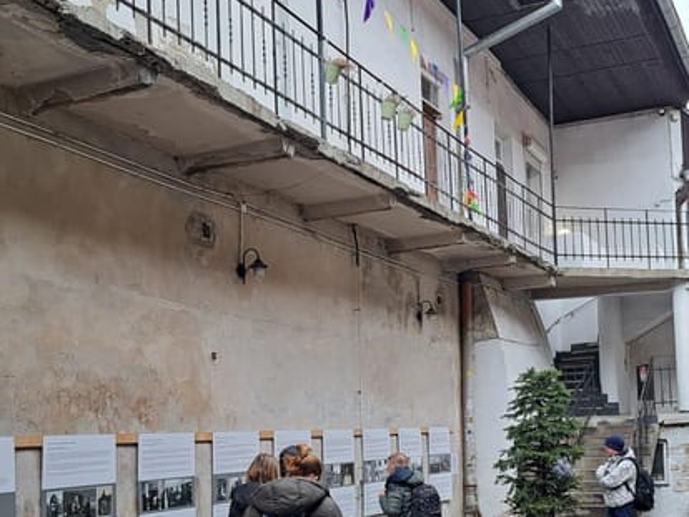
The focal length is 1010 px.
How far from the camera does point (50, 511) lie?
6.87 m

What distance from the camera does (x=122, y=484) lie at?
7657 millimetres

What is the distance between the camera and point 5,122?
277 inches

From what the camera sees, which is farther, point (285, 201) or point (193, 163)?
point (285, 201)

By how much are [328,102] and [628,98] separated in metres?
9.37

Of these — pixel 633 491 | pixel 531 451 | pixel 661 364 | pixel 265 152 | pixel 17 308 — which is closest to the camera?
pixel 17 308

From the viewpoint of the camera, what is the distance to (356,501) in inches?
434

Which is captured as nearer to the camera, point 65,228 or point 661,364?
point 65,228

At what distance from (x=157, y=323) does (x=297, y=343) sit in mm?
2342

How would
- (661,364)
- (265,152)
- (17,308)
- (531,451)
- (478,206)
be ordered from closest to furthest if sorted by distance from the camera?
(17,308) → (265,152) → (531,451) → (478,206) → (661,364)

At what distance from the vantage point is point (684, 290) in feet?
55.6

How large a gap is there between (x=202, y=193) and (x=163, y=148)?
638mm

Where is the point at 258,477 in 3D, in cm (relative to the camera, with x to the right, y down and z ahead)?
(-48, 123, 557)

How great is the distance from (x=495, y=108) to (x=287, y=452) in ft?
41.5

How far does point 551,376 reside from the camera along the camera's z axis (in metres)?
10.1

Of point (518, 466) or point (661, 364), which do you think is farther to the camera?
point (661, 364)

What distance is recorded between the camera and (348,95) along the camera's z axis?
10354 mm

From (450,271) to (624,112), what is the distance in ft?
22.3

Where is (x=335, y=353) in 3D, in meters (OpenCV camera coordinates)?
(-0.10, 1.05, 11.06)

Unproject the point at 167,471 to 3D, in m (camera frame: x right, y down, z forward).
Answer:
(-1.43, 1.73, 8.07)

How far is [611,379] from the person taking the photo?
1927 centimetres

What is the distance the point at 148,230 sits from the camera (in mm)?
8295

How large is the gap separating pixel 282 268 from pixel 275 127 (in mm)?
2378
